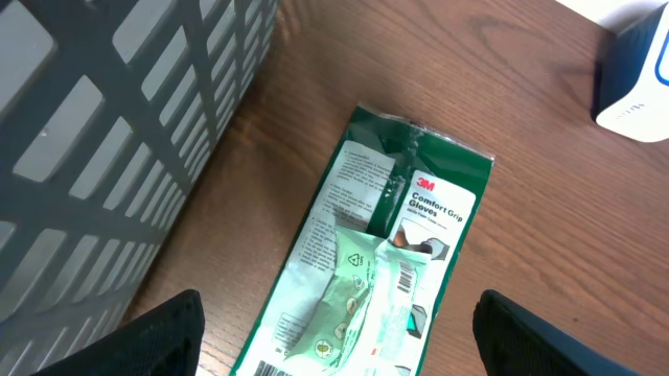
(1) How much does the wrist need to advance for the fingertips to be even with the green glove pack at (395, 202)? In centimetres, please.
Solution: 18.9
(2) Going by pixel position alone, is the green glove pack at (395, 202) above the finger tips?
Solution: yes
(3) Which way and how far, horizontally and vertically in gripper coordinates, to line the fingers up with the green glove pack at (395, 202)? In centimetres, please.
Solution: 5.1 right, 6.8 down
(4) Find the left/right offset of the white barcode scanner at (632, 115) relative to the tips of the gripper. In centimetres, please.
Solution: 31.9 right
